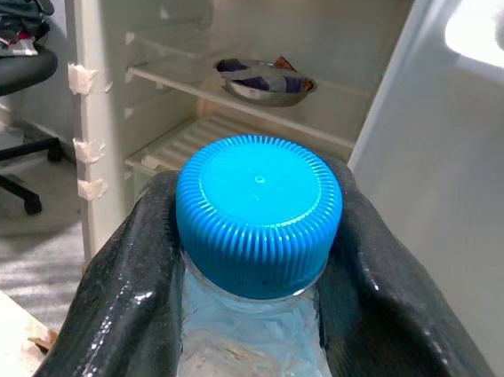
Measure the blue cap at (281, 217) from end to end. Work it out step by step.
Physical span ≈ 3.0 cm
Opposite edges: (177, 217), (340, 217)
Span in the image = 340 − 177 = 163 px
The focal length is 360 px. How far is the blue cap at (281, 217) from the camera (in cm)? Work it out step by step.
Distance = focal length × physical span ÷ span in the image = 360 × 3.0 ÷ 163 = 6.6 cm
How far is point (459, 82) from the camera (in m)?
0.190
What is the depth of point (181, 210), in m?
0.067
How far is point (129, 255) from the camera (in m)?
0.061
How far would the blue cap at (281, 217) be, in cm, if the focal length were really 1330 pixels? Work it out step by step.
Distance = focal length × physical span ÷ span in the image = 1330 × 3.0 ÷ 163 = 24.5 cm
